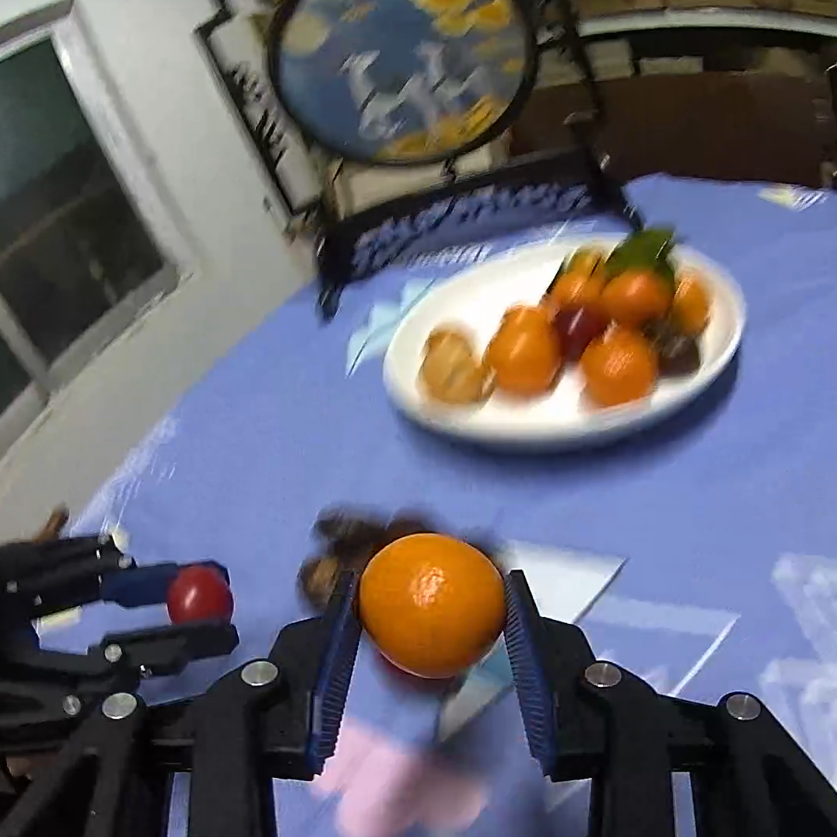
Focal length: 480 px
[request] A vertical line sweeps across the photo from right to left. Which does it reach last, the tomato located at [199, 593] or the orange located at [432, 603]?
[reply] The tomato.
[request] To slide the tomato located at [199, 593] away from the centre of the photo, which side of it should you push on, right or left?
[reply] Right.
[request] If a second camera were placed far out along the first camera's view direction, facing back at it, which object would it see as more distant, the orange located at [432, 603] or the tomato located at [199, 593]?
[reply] The orange.
